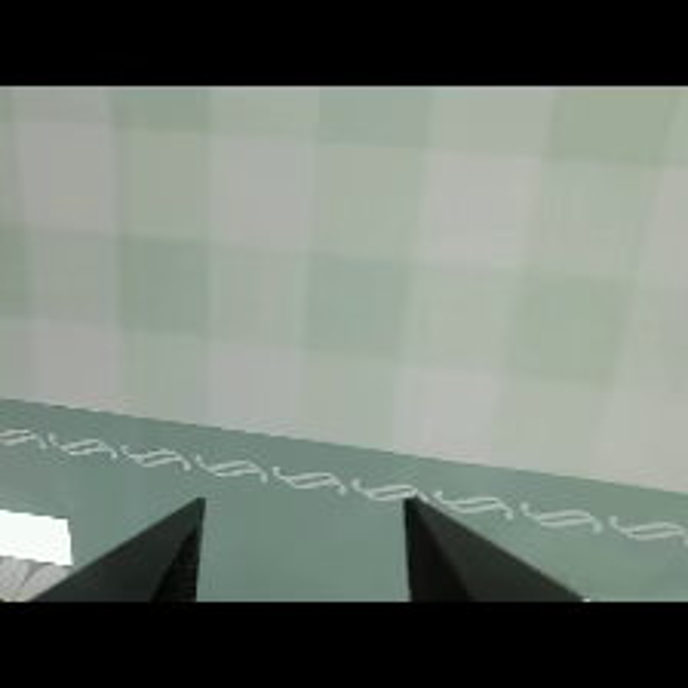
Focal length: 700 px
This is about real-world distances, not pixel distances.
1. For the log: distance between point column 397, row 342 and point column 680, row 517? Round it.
They're about 5 inches apart.
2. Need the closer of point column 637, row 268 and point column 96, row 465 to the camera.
Point column 637, row 268 is in front.
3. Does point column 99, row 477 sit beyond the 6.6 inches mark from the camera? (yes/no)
yes
